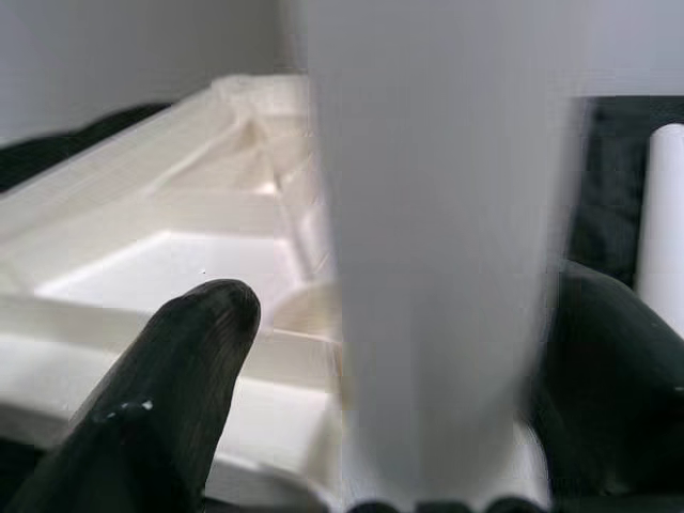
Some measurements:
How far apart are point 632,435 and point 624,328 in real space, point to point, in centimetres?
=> 1.5 cm
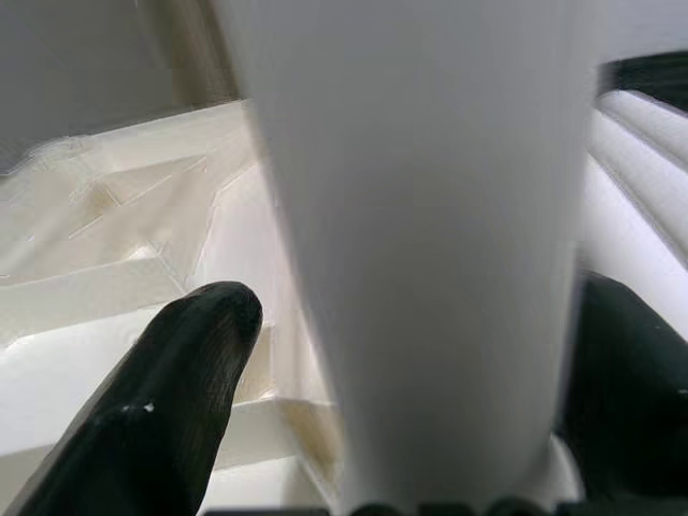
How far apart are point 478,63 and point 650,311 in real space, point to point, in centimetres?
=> 5.2 cm
